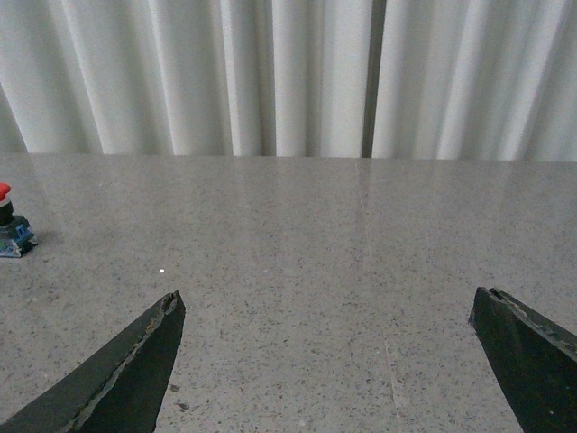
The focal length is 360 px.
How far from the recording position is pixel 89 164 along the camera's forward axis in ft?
2.115

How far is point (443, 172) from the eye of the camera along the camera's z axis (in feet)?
1.939

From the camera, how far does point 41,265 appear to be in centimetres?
38.3

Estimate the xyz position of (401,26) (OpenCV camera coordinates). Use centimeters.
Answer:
(17.8, -30.7, 56.3)

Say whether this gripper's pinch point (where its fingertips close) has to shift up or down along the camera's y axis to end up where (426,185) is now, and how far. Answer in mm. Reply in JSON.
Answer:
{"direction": "up", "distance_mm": 77}

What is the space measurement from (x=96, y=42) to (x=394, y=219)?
57.2 centimetres

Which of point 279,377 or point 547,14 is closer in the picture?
point 279,377

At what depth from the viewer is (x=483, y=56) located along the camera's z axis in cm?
58.3

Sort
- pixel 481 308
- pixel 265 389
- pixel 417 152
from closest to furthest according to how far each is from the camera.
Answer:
pixel 481 308 → pixel 265 389 → pixel 417 152

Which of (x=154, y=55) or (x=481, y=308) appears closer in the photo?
(x=481, y=308)

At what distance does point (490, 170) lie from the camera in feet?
1.974

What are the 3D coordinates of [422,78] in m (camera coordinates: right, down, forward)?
(0.234, -0.249, 0.627)

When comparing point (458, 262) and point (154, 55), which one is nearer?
point (458, 262)

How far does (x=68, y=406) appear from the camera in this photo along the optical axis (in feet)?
0.197

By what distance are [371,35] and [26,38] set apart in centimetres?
58.9

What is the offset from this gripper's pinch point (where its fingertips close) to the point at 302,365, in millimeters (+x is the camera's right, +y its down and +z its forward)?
(2, 88, 172)

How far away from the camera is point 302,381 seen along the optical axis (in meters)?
0.261

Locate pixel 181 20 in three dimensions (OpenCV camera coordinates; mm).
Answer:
(-178, -332, 590)

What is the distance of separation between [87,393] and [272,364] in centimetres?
22.7

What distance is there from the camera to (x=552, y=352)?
2.90 inches

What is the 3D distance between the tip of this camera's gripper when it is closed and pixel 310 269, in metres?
0.276

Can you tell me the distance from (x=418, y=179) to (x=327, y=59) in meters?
0.256

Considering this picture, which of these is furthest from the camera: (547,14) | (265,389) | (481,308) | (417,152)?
(417,152)

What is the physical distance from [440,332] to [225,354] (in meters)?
0.178

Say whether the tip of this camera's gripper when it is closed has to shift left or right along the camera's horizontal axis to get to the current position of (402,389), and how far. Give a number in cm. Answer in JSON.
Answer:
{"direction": "right", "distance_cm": 7.3}

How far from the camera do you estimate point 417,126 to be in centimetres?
66.9

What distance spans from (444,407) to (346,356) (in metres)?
0.074
